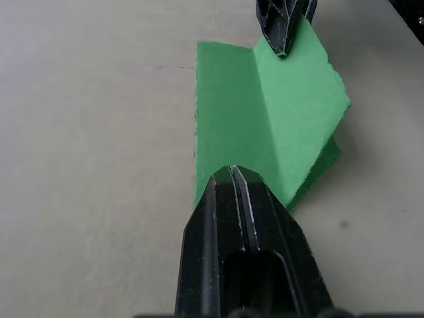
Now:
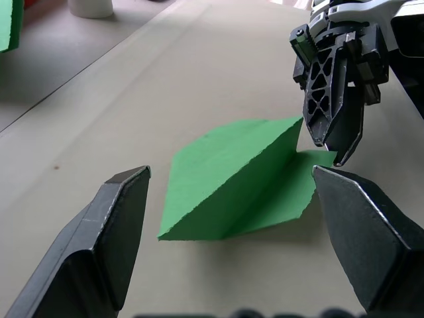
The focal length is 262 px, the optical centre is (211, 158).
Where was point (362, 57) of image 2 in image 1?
out of view
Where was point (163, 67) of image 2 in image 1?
out of view
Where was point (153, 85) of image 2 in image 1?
out of view
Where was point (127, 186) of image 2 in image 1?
on the gripper
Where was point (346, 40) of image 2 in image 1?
out of view
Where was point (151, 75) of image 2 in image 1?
out of view
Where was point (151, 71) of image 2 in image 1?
out of view
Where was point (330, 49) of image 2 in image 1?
out of view
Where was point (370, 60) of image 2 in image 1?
out of view
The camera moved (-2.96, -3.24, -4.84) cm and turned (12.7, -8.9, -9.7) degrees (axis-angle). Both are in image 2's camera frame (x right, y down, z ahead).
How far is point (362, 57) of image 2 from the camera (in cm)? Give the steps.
In image 1: out of view, so can't triangulate
Depth ~ 18.8 cm
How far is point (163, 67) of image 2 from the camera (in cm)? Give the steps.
In image 1: out of view, so can't triangulate
Depth ~ 32.6 cm
